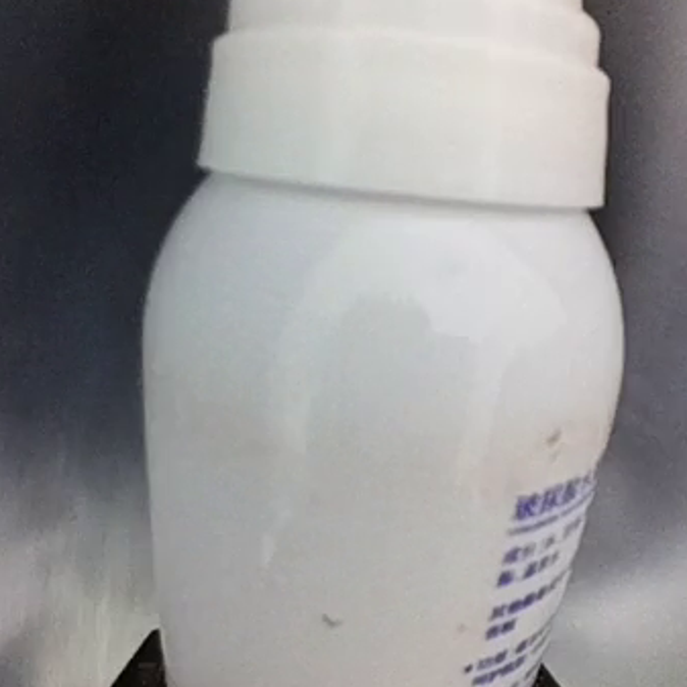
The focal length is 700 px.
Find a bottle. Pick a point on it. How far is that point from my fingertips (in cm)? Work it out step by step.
Where the fingertips would meet: pixel (328, 655), depth ≈ 9.4 cm
Bottle: pixel (386, 325), depth ≈ 5.4 cm
Forward = object depth − fingertip depth = 5.4 − 9.4 = -4.0 cm
Right of the fingertips ≈ 0.4 cm
Down from the fingertips ≈ -5.0 cm
Total distance = √(forward² + right² + down²) = √((-4.0)² + 0.4² + (-5.0)²) = 6.4 cm
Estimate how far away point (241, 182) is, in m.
0.06
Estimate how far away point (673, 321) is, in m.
0.11
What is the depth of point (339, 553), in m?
0.06
